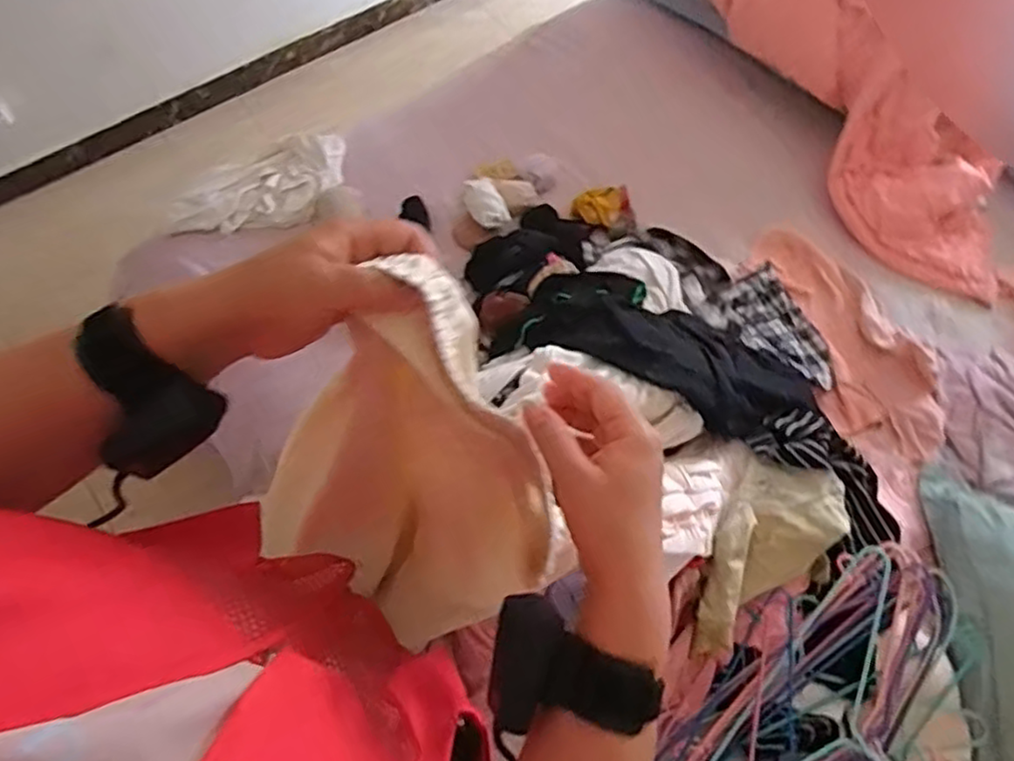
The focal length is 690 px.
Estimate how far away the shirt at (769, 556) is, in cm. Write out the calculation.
Opposite edges: (808, 469), (723, 654)
Physical size ≈ 26.5 cm
Size in the image = √((808 − 723)² + (654 − 469)²) = 204 px
Distance from the camera = focal length × physical size / size in the image = 690 × 26.5 / 204 = 89.6 cm
